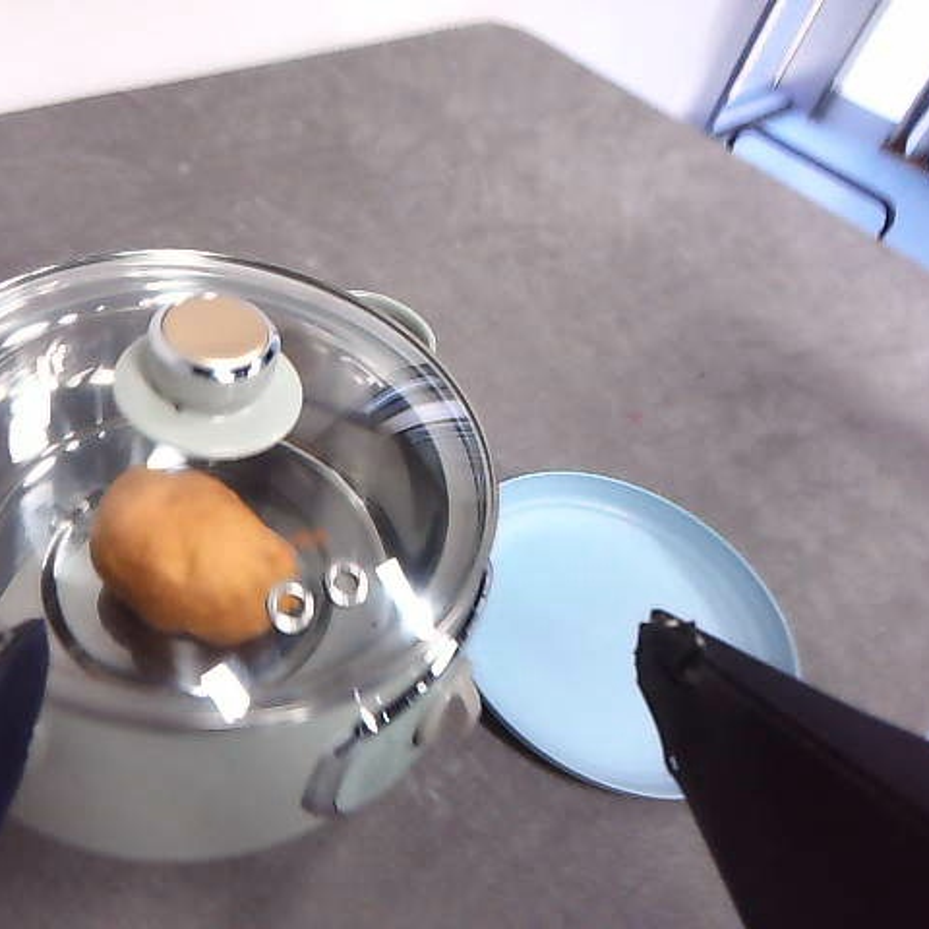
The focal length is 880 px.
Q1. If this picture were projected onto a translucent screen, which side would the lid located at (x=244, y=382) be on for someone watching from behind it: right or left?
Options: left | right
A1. right

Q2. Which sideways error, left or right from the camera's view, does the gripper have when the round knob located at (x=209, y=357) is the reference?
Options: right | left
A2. right

